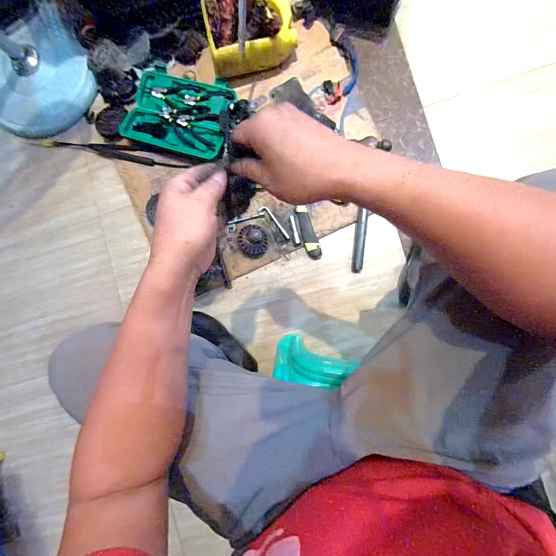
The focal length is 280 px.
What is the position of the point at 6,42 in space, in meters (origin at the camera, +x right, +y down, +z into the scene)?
(-0.779, -0.674, 0.817)

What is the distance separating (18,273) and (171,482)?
922 mm

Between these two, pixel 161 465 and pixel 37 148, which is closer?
pixel 161 465

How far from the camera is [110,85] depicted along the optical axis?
33.59 inches

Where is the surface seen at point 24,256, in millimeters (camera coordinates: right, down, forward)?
(-785, -65, 884)

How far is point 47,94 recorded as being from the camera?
34.08 inches

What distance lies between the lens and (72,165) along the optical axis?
0.861 metres

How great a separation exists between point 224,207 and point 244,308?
27.8 centimetres

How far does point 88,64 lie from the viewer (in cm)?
84.3

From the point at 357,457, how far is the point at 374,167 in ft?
1.052

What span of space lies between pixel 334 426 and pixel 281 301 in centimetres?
43.2

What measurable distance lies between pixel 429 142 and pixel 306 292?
1.631 ft

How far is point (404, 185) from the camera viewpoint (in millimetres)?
206

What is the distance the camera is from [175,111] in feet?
2.616

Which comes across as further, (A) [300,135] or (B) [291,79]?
(B) [291,79]

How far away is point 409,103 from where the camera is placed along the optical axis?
2.427 feet

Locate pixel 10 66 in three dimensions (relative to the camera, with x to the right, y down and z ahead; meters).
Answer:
(-0.818, -0.648, 0.871)

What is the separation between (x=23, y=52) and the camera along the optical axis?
0.838 metres

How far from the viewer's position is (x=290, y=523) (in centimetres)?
29.8

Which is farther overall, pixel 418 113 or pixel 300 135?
pixel 418 113

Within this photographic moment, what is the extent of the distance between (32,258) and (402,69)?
1.200 metres

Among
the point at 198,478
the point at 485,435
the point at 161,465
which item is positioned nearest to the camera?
the point at 161,465

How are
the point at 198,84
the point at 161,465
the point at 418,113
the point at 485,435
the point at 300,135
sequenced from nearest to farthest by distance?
the point at 300,135 → the point at 161,465 → the point at 485,435 → the point at 418,113 → the point at 198,84
